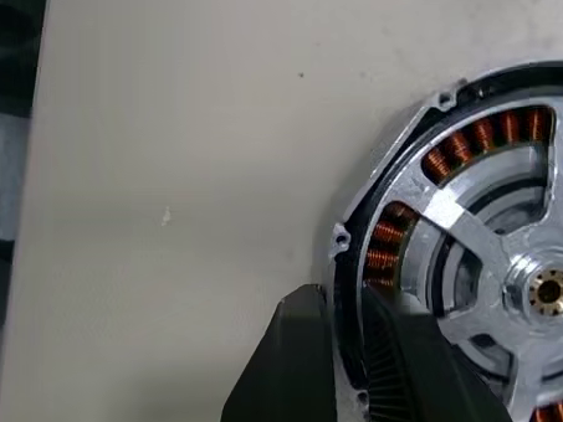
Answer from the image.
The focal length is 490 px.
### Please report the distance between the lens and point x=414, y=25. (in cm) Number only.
12.3

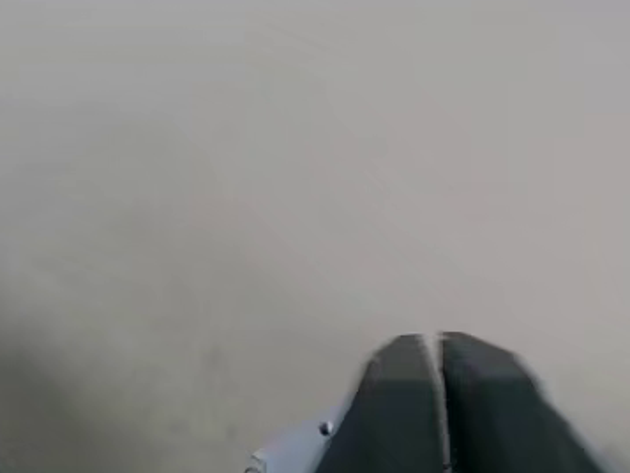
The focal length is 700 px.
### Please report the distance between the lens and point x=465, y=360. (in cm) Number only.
7.9

